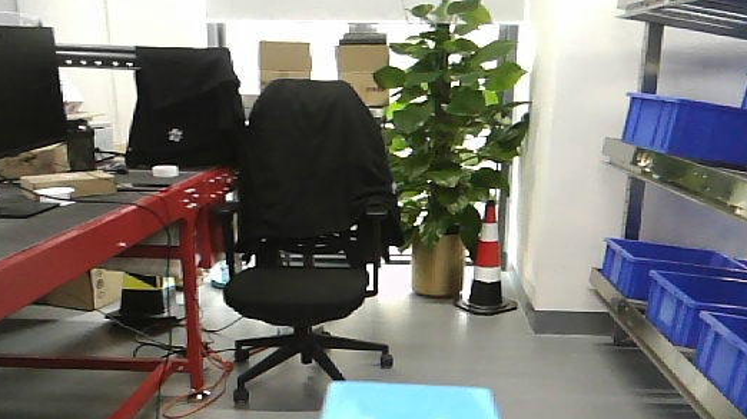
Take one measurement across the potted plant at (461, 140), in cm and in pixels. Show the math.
True size ≈ 107.8 cm
Endpoints: (436, 4), (479, 234)
Size in pixels = √((479 − 436)² + (234 − 4)²) = 234 px
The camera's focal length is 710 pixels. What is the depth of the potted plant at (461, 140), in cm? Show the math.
Distance = focal length × true size ÷ size in pixels = 710 × 107.8 ÷ 234 = 327.1 cm
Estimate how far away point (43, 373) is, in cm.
260.4
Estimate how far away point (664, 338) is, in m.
2.217
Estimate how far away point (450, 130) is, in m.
3.309
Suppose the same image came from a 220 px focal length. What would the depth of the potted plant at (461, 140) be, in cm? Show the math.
Distance = focal length × true size ÷ size in pixels = 220 × 107.8 ÷ 234 = 101.4 cm
